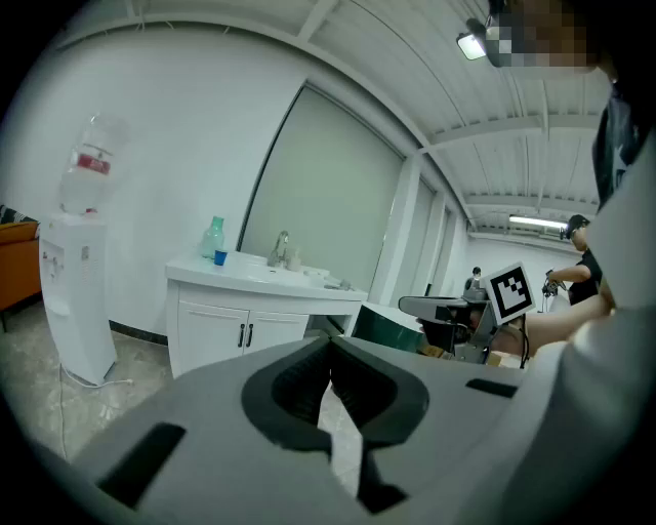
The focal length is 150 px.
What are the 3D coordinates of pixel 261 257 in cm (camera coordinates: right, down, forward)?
(-47.1, -2.6, 104.2)

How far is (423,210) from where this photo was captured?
224.2 centimetres

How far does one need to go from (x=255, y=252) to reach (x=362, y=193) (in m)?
1.23

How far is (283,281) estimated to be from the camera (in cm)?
73.1

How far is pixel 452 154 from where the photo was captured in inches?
64.56

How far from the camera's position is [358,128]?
4.624ft

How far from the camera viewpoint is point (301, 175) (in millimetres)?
1224

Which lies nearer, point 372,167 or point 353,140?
point 353,140

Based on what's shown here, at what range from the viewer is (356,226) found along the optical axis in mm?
1604

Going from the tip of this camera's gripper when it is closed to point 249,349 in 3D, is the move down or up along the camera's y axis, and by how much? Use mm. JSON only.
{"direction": "down", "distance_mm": 365}

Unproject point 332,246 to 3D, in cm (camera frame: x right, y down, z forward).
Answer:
(4.0, -14.6, 150.0)

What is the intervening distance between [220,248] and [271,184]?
0.65 metres

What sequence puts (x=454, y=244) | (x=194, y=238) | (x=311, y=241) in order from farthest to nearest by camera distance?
(x=454, y=244) > (x=311, y=241) > (x=194, y=238)

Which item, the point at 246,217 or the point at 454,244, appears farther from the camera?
the point at 454,244

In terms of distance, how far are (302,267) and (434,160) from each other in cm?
258.2

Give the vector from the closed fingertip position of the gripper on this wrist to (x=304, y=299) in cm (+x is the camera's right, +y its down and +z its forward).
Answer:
(-12.3, 13.5, 62.8)

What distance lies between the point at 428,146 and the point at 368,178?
42.80 inches

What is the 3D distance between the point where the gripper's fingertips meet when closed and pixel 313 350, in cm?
3.1

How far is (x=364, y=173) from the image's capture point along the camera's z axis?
1545mm

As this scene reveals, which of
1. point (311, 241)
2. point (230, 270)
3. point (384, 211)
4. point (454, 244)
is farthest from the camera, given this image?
point (454, 244)

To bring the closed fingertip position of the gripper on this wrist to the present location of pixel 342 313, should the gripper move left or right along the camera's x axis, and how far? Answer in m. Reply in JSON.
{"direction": "right", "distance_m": 0.077}

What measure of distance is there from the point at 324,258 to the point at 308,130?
122.7cm

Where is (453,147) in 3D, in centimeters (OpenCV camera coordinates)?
(176.1, -161.5, 151.8)

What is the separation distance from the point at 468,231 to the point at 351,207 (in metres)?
3.76

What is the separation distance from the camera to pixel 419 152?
172.5 cm

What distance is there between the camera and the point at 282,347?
86 millimetres

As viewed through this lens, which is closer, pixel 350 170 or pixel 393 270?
pixel 350 170
